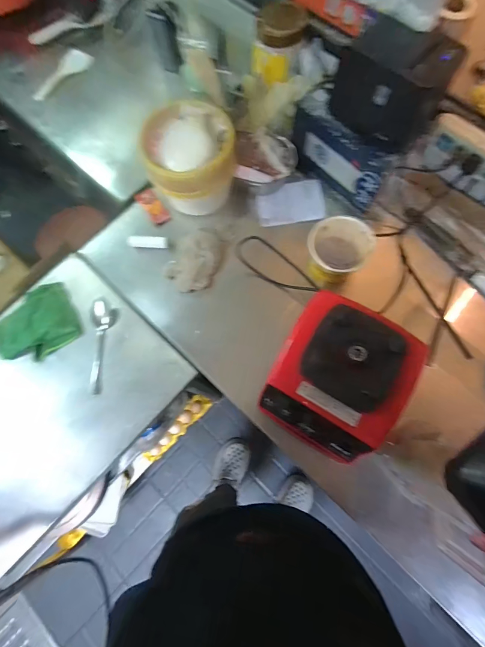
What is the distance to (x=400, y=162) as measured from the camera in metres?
0.643

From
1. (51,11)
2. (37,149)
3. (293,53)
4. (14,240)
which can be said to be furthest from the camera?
(14,240)

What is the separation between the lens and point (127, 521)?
1279 millimetres

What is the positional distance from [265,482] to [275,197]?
1.077 meters

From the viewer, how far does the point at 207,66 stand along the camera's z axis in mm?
608

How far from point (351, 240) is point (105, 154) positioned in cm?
69.9

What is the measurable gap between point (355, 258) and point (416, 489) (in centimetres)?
40.8

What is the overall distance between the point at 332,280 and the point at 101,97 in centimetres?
77.3

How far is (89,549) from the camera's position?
123.5cm

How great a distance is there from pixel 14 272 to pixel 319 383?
38.48 inches

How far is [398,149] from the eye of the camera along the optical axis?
2.070ft

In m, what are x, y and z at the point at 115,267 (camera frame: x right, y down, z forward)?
(-0.274, -0.121, 0.726)

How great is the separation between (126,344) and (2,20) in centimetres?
99.3

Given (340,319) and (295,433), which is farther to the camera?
(295,433)

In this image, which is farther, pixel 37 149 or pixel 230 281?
pixel 37 149

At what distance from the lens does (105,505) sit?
43.02 inches

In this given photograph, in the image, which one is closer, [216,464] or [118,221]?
[118,221]

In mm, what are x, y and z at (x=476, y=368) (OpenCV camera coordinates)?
(444, 85, 636)

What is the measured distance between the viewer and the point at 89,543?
124.3 centimetres

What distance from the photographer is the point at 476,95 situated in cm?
62.4

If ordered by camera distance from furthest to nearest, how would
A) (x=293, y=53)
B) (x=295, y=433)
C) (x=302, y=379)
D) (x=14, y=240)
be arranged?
(x=14, y=240), (x=293, y=53), (x=295, y=433), (x=302, y=379)

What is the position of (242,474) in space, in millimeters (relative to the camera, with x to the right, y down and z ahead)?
(1, 586, 1306)

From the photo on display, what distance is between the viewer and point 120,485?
3.694 ft
